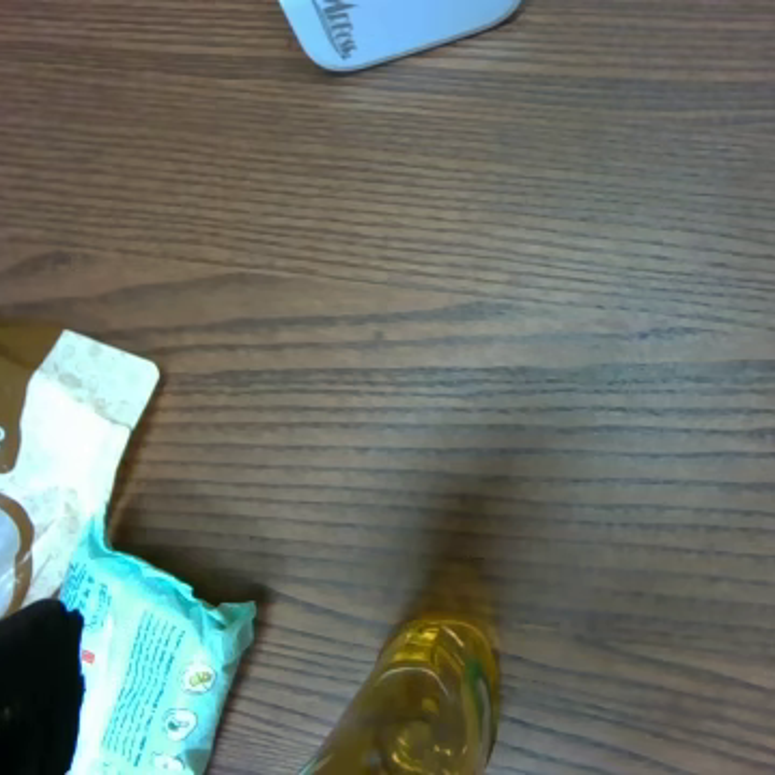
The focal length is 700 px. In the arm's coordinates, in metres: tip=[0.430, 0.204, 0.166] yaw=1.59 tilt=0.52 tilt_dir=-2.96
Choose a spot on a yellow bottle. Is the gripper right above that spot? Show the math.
Yellow bottle: pixel (416, 728)
Going straight down, the gripper lands at: (493, 513)
Gap right in the picture: about -0.017 m
Gap up in the picture: about -0.046 m
Picture right, in the arm's axes = (cos(yaw), sin(yaw)) = (cos(1.59), sin(1.59)) = (-0.019, 1.000)
Picture up, in the arm's axes = (-sin(yaw), cos(yaw)) = (-1.000, -0.019)
Move = gap right * picture right + gap up * picture up = -0.017 * (-0.019, 1.000) + (-0.046) * (-1.000, -0.019) = (0.046, -0.016) m
New position = tip + move = (0.430, 0.204) + (0.046, -0.016) = (0.476, 0.188) m
Distance to move = sqrt(0.046^2 + (-0.016)^2) = 0.049 m
Lined up (within 0.02 m)? 0.049 >= 0.02, so no
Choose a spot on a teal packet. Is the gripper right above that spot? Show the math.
Teal packet: pixel (166, 642)
Going straight down, the gripper lands at: (493, 513)
Gap right in the picture: about -0.111 m
Gap up in the picture: about -0.042 m
Picture right, in the arm's axes = (cos(yaw), sin(yaw)) = (cos(1.59), sin(1.59)) = (-0.019, 1.000)
Picture up, in the arm's axes = (-sin(yaw), cos(yaw)) = (-1.000, -0.019)
Move = gap right * picture right + gap up * picture up = -0.111 * (-0.019, 1.000) + (-0.042) * (-1.000, -0.019) = (0.044, -0.110) m
New position = tip + move = (0.430, 0.204) + (0.044, -0.110) = (0.474, 0.094) m
Distance to move = sqrt(0.044^2 + (-0.110)^2) = 0.118 m
Lined up (within 0.02 m)? 0.118 >= 0.02, so no
